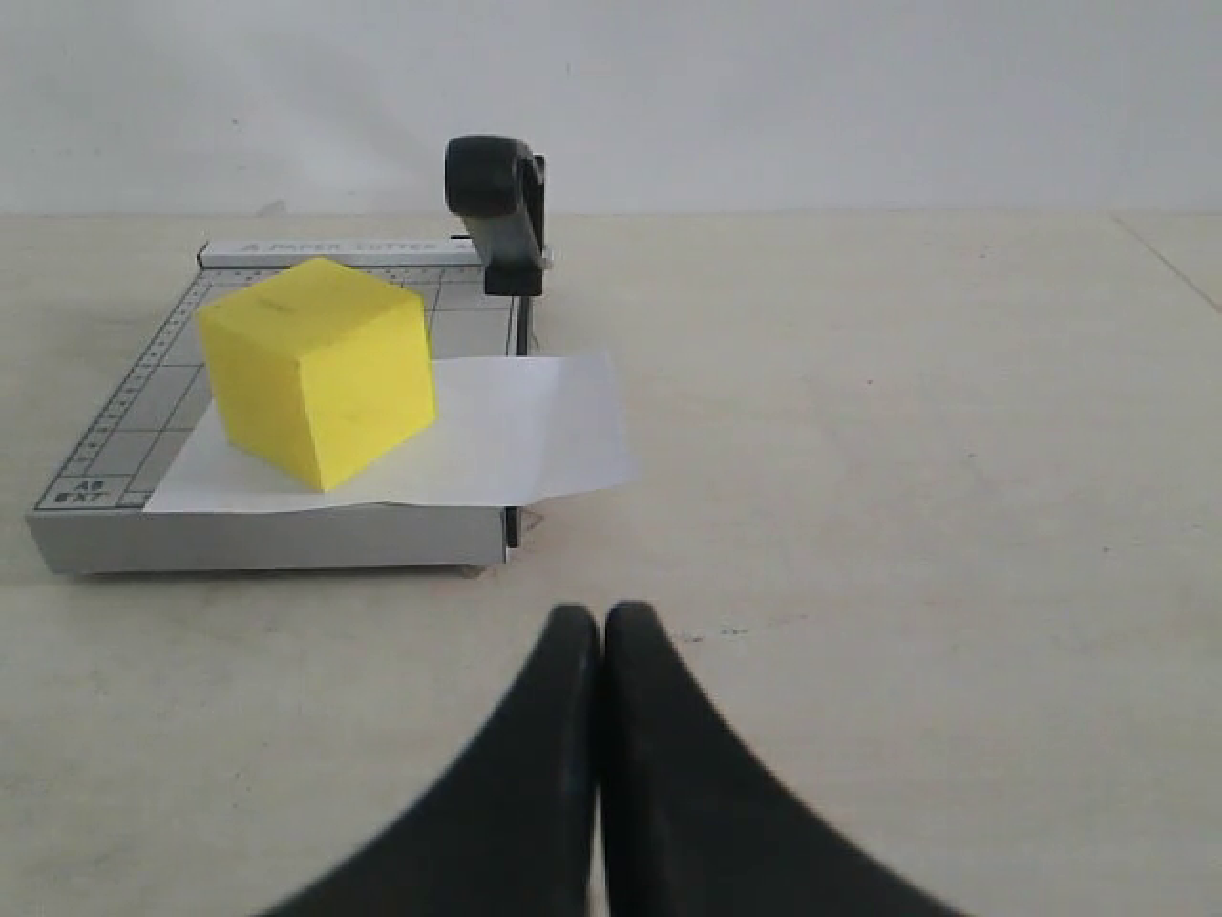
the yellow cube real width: 3.6 inches
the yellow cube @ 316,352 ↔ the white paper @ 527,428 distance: 3.9 inches
